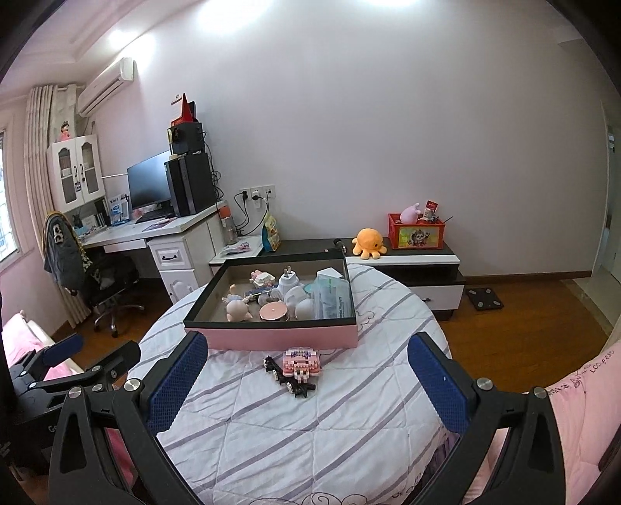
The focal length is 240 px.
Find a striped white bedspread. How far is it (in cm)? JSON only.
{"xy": [363, 437], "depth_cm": 21.4}
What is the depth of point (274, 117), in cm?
129.6
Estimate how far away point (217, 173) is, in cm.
151.3
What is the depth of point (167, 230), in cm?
115.3
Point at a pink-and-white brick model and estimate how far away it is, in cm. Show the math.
Location: (300, 362)
Edge pixels: (282, 365), (320, 365)
Size in pixels = 320 - 282 = 38 px
Real size ≈ 5.1 cm
Depth = focal length × real size / size in pixels = 240 × 5.1 / 38 = 32.2 cm
